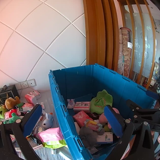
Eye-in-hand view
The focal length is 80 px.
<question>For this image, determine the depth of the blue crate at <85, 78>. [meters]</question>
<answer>~0.658 meters</answer>
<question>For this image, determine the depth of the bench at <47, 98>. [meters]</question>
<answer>~0.660 meters</answer>
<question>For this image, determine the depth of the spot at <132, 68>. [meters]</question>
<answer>~1.249 meters</answer>
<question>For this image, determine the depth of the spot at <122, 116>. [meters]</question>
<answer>~0.399 meters</answer>
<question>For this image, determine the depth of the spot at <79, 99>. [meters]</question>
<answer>~0.665 meters</answer>
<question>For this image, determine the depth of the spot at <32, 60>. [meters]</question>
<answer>~0.605 meters</answer>
